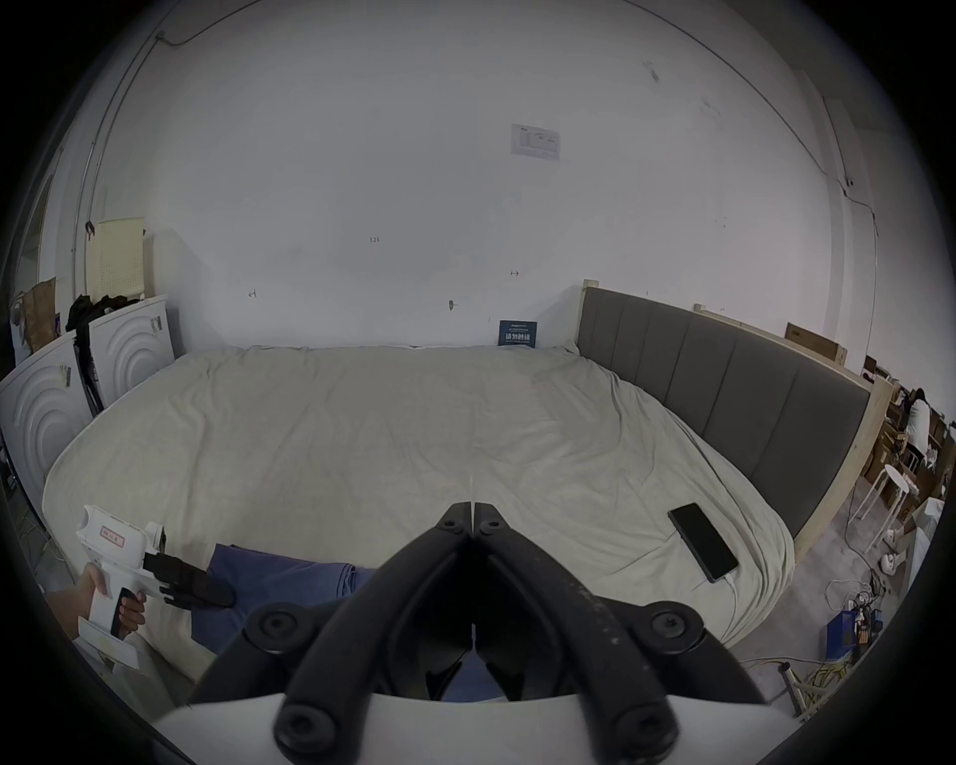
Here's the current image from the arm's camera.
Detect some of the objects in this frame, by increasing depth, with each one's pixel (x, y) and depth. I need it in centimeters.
- beige bed sheet: [349, 454]; 49.3 cm
- dark blue sign: [511, 332]; 127.4 cm

